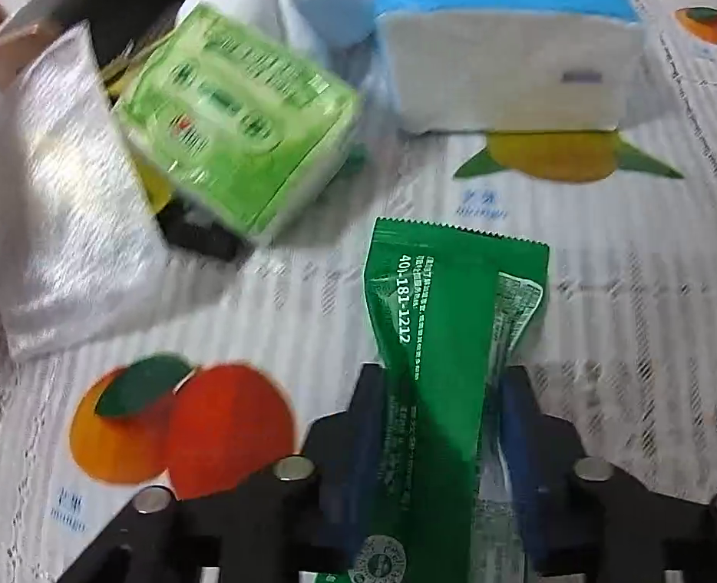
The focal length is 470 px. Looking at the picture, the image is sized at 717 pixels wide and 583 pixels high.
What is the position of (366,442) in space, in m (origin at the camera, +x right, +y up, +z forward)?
(0.001, -0.027, 0.082)

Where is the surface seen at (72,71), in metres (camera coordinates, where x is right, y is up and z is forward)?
(-0.109, 0.075, 0.136)

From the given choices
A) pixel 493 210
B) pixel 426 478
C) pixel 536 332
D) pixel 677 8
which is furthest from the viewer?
pixel 677 8

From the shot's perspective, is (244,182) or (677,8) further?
(677,8)

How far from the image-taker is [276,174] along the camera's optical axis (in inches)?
5.21

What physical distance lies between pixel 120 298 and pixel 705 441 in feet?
0.59

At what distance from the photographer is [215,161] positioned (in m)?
0.13

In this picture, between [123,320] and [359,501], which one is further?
[123,320]

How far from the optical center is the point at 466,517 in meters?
0.09

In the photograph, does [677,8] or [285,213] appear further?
[677,8]

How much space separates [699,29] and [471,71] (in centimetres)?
17.9

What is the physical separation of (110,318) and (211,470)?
59mm

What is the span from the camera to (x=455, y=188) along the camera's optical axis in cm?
15.5

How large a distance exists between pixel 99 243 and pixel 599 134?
18.6 centimetres

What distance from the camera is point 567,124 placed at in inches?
6.22

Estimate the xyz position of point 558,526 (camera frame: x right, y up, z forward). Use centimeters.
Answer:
(2.8, -3.6, 6.0)

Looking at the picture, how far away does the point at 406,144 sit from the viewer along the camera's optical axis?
6.68 inches

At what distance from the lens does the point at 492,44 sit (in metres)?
0.13

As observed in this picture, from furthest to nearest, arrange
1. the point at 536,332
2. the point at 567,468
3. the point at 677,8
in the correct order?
1. the point at 677,8
2. the point at 536,332
3. the point at 567,468

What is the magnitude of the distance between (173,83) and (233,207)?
47mm

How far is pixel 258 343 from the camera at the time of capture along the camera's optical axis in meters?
0.14

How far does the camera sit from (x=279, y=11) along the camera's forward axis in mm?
166

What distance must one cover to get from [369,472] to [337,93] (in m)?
0.11
